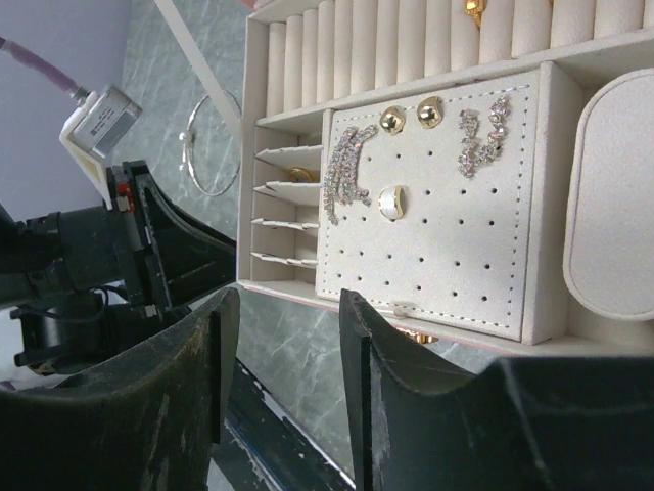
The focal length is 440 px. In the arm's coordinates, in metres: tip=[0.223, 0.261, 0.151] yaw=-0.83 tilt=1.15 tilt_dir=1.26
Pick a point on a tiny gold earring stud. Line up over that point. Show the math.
Tiny gold earring stud: pixel (429, 112)
Spot straight below the gripper: (404, 290)
Offset right in the image ≈ 0.013 m
Offset up in the image ≈ 0.075 m
Image right, in the arm's axes = (cos(yaw), sin(yaw)) = (cos(-0.83), sin(-0.83)) = (0.675, -0.738)
Image up, in the arm's axes = (-sin(yaw), cos(yaw)) = (0.738, 0.675)
Move = offset right * image right + offset up * image up = 0.013 * (0.675, -0.738) + 0.075 * (0.738, 0.675) = (0.064, 0.041) m
Goal = tip + move = (0.223, 0.261) + (0.064, 0.041) = (0.287, 0.302) m
Length of the move = sqrt(0.064^2 + 0.041^2) = 0.076 m
Already lined up (within 0.02 m)? 0.076 >= 0.02, so no
